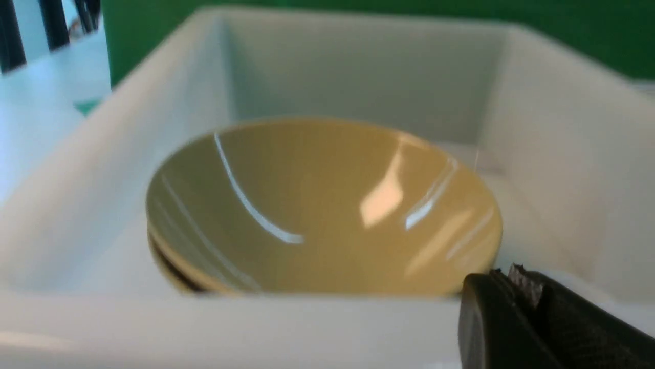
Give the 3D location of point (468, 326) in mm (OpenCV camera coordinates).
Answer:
(33, 32, 110)

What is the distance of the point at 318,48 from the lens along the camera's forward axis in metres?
0.522

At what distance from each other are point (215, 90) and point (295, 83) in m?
0.096

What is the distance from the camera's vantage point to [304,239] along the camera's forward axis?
362 mm

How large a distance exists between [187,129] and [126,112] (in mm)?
100

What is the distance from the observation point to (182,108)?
0.392m

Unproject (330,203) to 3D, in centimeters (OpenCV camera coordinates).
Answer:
(0.1, 1.1, 37.7)

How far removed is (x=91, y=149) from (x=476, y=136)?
1.523 ft

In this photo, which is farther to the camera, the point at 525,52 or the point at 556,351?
the point at 525,52

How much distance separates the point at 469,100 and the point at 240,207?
0.348 meters

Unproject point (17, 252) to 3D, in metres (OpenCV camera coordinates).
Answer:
(-0.134, 0.027, 0.199)

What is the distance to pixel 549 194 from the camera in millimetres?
444

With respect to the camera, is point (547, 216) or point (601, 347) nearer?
point (601, 347)

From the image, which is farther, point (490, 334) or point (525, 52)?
point (525, 52)

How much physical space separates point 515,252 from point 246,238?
24.5 centimetres

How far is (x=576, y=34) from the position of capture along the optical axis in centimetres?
59.6

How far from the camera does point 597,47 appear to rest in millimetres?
607

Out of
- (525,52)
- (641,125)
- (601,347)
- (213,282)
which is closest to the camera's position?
(601,347)

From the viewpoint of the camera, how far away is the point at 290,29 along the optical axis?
0.511 m

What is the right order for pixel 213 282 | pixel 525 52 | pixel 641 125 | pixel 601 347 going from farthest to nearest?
1. pixel 525 52
2. pixel 641 125
3. pixel 213 282
4. pixel 601 347

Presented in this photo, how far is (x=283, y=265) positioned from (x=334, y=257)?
0.041 m

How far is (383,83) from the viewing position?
0.548 meters

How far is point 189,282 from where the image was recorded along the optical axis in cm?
23.3
